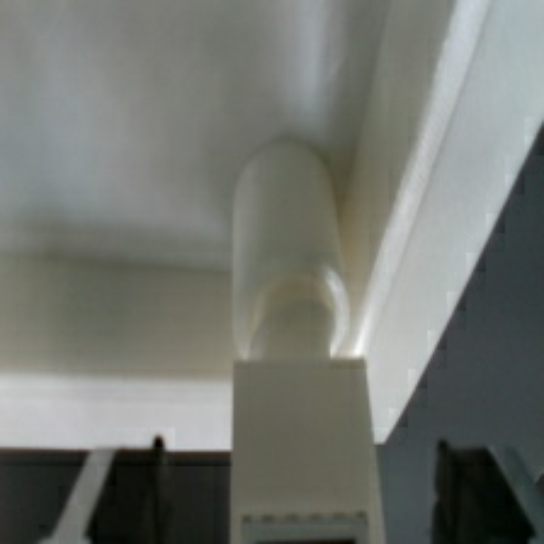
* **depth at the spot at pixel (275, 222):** 10 centimetres.
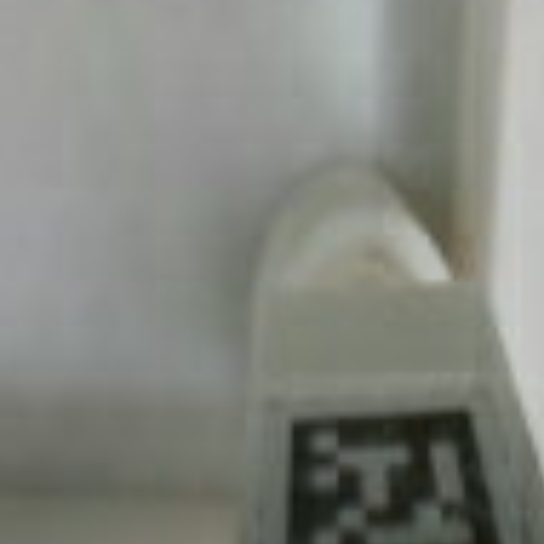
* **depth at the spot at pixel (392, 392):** 9 centimetres.
